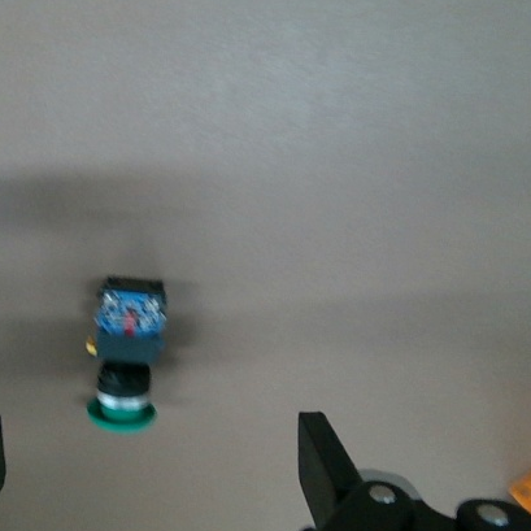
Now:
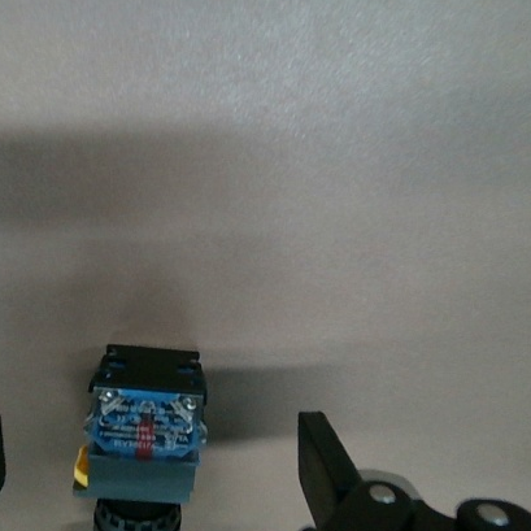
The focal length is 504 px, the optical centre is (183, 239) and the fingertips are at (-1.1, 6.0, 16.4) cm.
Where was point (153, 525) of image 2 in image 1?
[133, 378]
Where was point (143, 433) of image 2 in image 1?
[129, 320]
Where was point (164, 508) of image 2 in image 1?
[140, 368]
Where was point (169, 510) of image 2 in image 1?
[143, 371]
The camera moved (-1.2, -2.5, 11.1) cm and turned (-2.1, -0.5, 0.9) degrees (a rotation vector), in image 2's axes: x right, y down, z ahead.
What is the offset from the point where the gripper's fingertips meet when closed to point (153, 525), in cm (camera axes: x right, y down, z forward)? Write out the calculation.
In image 1: (133, 378)
Lens distortion: small
Corrected for the turn = (133, 378) rotated by (2.1, 0.5, -0.9) degrees = (140, 359)
Disparity in y = 359 - 525 = -166 px
Pixels from centre = 359 - 239 = 120 px
Depth = (focal length * move down - pixels from centre * move ahead) / disparity = (504 * (-2.5) - 120 * 11.1) / (-166) = (-1260 - 1332) / (-166) = -2592 / (-166) = 15.6 cm
Right of the camera = (x - centre x) * depth / focal length = (153 - 183) * 15.6 / 504 = -0.9 cm
Down from the camera = (y - centre y) * depth / focal length = (525 - 239) * 15.6 / 504 = 8.9 cm
From the fingertips = (right, down, depth) - fingertips = (-0.9, 8.9, 15.6) - (-1.1, 6.0, 16.4) = (0.2, 2.9, -0.8) cm
Between the fingers? no
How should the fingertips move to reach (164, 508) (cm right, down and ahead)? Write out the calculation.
In image 1: (140, 368)
Lens distortion: small
Corrected for the turn = (140, 368) rotated by (2.1, 0.5, -0.9) degrees = (147, 349)
Disparity in y = 349 - 508 = -159 px
Pixels from centre = 349 - 239 = 110 px
Depth = (focal length * move down - pixels from centre * move ahead) / disparity = (504 * (-2.5) - 110 * 11.1) / (-159) = (-1260 - 1221) / (-159) = -2481 / (-159) = 15.6 cm
Right of the camera = (x - centre x) * depth / focal length = (164 - 183) * 15.6 / 504 = -0.6 cm
Down from the camera = (y - centre y) * depth / focal length = (508 - 239) * 15.6 / 504 = 8.3 cm
From the fingertips = (right, down, depth) - fingertips = (-0.6, 8.3, 15.6) - (-1.1, 6.0, 16.4) = (0.5, 2.3, -0.8) cm
Between the fingers? no
